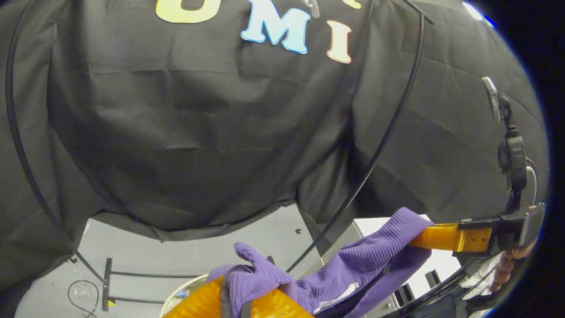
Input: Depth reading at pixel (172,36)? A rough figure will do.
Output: From the viewpoint of this photo, pixel (172,36) is 631 millimetres away.
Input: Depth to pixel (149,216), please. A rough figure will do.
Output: Seen from the camera, pixel (149,216) lies at a depth of 1059 millimetres.
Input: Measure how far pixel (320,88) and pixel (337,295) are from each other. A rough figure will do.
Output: Measured in 3D, the distance from pixel (320,88) to pixel (337,295) is 1046 millimetres.
